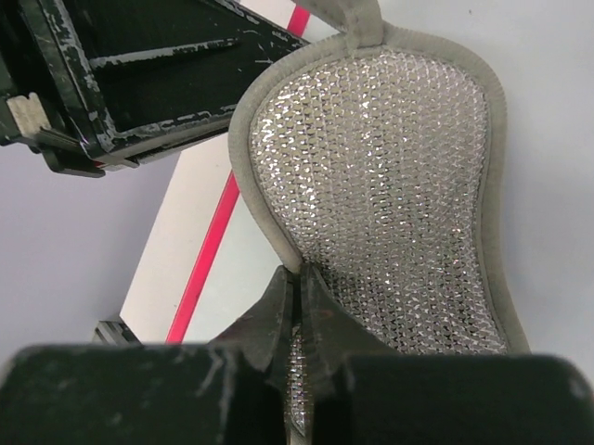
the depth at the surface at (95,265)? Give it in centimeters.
56.7 cm
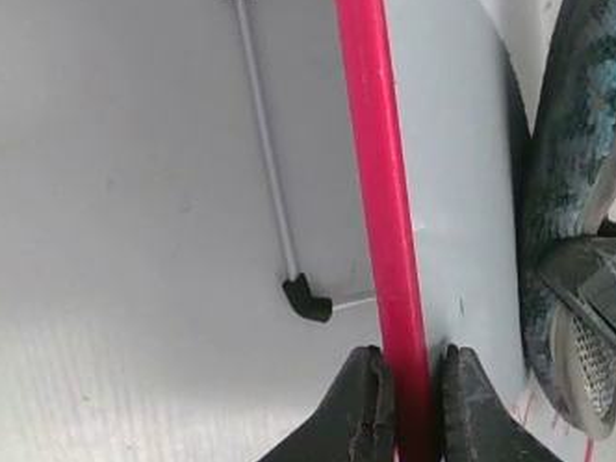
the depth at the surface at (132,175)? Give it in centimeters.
31.1 cm
